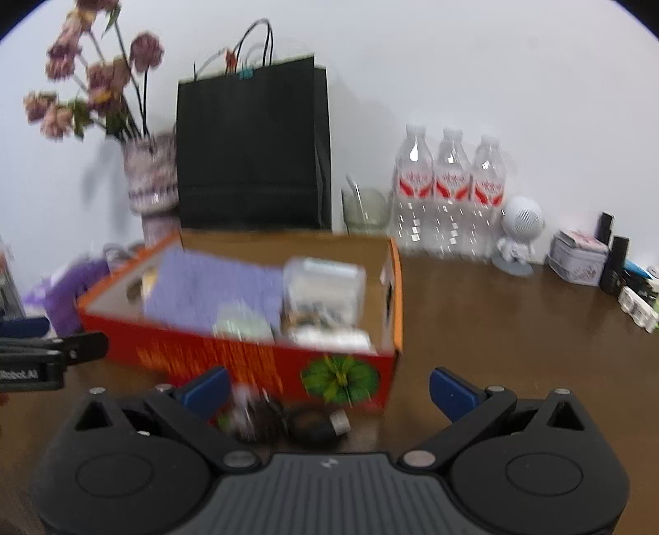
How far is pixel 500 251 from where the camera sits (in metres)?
0.485

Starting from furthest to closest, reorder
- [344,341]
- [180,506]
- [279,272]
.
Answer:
[279,272]
[344,341]
[180,506]

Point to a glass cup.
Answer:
(367, 210)

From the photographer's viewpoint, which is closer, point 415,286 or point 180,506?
point 180,506

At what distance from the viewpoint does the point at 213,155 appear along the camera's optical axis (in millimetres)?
424

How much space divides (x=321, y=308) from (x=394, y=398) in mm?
121

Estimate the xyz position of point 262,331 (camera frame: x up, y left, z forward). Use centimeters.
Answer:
(-2.9, 5.7, 25.2)

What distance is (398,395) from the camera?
25.2 cm

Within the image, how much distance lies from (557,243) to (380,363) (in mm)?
502

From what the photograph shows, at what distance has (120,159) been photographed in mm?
560

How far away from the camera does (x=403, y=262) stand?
0.492 meters

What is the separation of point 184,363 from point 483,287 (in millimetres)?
405

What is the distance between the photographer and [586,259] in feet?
1.344

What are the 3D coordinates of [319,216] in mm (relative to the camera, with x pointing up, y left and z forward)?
(117, 17, 439)

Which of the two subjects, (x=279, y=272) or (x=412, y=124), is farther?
(x=412, y=124)

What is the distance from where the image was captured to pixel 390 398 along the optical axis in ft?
0.818

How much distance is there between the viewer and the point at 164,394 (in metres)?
0.081

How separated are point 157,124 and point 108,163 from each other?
203 mm

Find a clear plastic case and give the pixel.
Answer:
[325, 284]

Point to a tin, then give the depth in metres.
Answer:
(579,259), 0.415 metres
